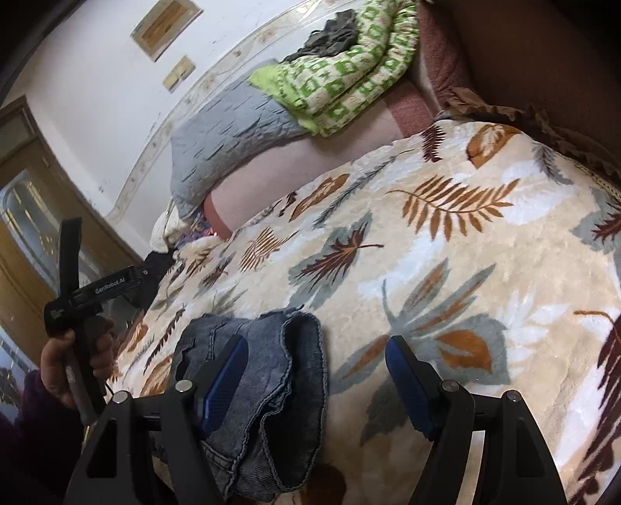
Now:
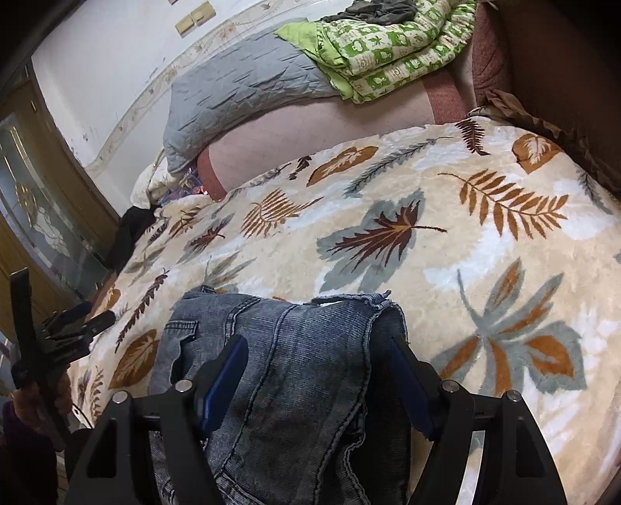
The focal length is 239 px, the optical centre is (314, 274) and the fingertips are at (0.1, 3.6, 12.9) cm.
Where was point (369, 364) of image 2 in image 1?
[288, 357]
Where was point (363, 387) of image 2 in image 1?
[285, 373]
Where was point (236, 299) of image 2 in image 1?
[219, 319]
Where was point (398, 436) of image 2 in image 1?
[314, 411]
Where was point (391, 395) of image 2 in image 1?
[309, 381]
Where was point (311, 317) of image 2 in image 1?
[253, 327]
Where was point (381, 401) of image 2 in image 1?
[301, 385]
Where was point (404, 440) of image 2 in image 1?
[317, 415]
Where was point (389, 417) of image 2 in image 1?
[306, 398]
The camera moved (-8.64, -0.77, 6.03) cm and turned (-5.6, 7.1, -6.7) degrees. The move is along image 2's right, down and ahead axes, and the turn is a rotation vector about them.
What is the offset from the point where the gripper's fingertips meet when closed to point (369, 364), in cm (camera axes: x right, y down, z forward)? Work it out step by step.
Match in image 1: (288, 357)
Lens distortion: small
Without the rotation = (288, 357) rotated by (5.6, -7.1, 6.7) degrees = (250, 328)
Parallax in x = 250 - 369 = -119 px
Pixels from centre = 250 - 314 = -64 px
Depth = (focal length × move right - pixels from centre × move ahead) / parallax = (239 × (-8.64) - (-64) × 6.03) / (-119) = (-2064.96 - (-385.92)) / (-119) = -1679.04 / (-119) = 14.1 cm
Right of the camera ≈ 3.4 cm
Down from the camera ≈ 5.7 cm
From the fingertips = (right, down, depth) - fingertips = (3.4, 5.7, 14.1) - (0.1, 3.6, 12.9) = (3.3, 2.1, 1.2) cm
Is that point where the fingertips would close? no
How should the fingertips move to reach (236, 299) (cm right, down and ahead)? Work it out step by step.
Match in image 1: (219, 319)
Lens distortion: too large to triangulate
Depth by eye ≈ 19.8 cm
Right of the camera ≈ -6.8 cm
Down from the camera ≈ 2.2 cm
From the fingertips = (right, down, depth) - fingertips = (-6.8, 2.2, 19.8) - (0.1, 3.6, 12.9) = (-6.9, -1.4, 6.9) cm
Is that point where the fingertips would close? no
